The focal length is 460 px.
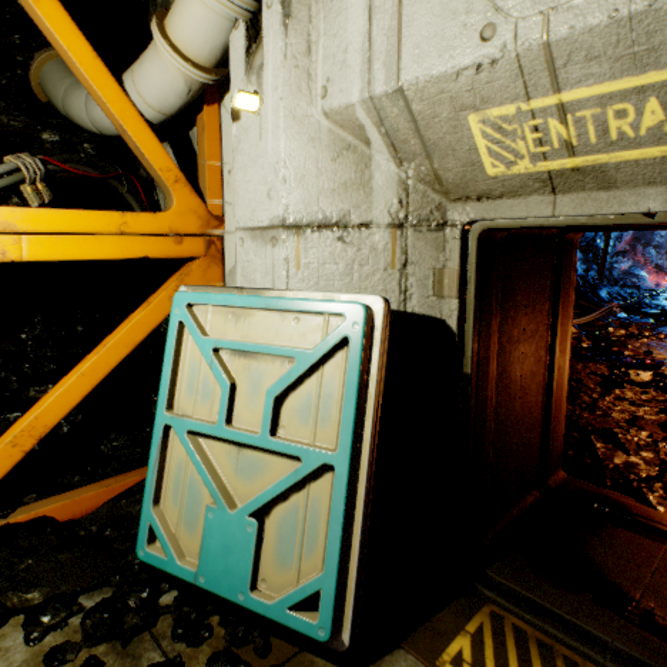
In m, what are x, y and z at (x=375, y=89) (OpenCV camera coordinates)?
(0.23, -1.40, 2.54)

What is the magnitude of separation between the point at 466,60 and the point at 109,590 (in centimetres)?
391

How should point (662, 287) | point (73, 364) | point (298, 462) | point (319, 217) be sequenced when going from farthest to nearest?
point (662, 287) > point (73, 364) > point (319, 217) > point (298, 462)

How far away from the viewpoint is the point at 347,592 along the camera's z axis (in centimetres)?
262

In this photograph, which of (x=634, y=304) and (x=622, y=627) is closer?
(x=622, y=627)

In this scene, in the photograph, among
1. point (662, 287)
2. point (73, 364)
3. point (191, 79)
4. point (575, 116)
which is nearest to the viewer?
point (575, 116)

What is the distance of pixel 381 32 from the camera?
8.07 ft

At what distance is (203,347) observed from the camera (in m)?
3.07

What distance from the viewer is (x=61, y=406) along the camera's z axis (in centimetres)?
363

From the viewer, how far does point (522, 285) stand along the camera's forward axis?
361 cm

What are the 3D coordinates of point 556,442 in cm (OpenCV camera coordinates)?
(207, 101, 443)

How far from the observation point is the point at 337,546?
101 inches

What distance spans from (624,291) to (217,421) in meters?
16.5

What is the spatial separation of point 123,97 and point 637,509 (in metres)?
5.48

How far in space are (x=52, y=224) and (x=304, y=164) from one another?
2.02 m

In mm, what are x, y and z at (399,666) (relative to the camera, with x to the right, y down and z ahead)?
(362, 1865, 2688)

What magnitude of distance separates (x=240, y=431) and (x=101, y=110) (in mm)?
2904

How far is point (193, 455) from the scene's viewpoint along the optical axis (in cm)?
303

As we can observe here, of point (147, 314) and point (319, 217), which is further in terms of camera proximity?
point (147, 314)

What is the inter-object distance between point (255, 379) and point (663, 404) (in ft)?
19.8

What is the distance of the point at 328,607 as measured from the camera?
2.55m

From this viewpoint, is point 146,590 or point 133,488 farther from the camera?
point 133,488

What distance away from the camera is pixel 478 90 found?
2221mm
